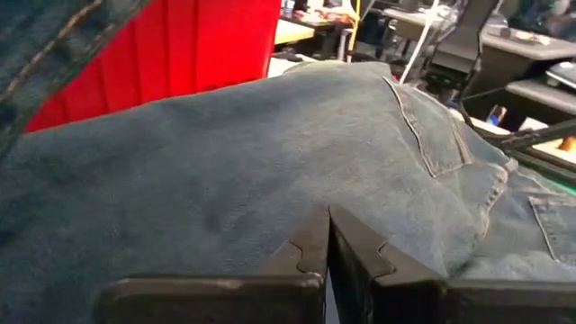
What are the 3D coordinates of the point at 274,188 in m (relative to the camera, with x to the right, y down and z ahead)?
(-0.011, 0.017, 0.209)

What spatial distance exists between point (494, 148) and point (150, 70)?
46.8cm

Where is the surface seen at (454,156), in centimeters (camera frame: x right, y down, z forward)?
(20.4, -1.1, 36.1)

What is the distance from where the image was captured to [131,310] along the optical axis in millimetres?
37

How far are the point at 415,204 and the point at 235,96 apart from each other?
0.18 metres

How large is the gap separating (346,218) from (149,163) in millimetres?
155

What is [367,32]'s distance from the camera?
7.957 feet

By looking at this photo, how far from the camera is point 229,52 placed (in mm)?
349

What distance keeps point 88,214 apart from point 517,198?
44.4cm

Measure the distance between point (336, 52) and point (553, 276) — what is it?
2.03 m

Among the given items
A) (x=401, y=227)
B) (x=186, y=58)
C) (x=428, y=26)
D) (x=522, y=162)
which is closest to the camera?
(x=401, y=227)

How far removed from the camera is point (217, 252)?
171 mm

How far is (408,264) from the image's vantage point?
6.1 cm

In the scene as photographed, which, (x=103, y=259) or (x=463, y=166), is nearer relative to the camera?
(x=103, y=259)

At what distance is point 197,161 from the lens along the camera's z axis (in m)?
0.21

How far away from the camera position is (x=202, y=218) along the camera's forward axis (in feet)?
0.60

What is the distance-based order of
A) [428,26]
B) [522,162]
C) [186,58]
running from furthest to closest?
[428,26]
[522,162]
[186,58]

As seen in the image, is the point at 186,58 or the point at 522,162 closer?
the point at 186,58

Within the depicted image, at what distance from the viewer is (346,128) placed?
0.27 metres

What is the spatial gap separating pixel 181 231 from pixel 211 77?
228 millimetres

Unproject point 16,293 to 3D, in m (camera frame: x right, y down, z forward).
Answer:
(-0.129, 0.061, 0.136)

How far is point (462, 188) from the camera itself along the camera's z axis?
34.6 cm

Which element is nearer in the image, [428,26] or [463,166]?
[463,166]
